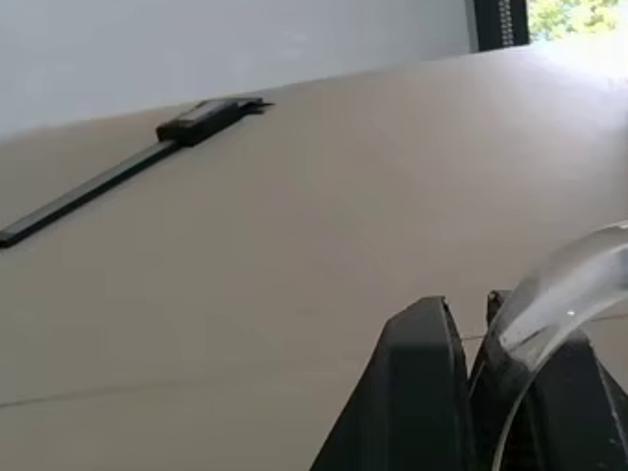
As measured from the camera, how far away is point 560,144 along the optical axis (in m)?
0.378

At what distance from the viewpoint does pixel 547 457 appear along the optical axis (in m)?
0.062

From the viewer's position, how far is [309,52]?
2.783ft

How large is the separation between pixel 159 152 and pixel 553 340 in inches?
17.47

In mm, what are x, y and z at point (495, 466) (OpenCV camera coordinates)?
(18, 23, 70)

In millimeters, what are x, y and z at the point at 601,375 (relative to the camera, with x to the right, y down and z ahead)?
(29, 14, 69)

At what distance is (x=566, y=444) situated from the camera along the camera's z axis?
62mm

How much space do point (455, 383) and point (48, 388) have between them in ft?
0.773

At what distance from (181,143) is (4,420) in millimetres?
276

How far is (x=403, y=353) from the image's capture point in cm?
7.3

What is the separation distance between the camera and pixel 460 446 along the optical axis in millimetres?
63

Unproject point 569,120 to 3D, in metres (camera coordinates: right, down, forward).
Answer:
(0.147, -0.066, 0.405)

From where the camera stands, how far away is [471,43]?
2.707ft

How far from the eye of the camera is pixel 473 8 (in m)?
0.802

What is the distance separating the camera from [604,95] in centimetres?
43.3
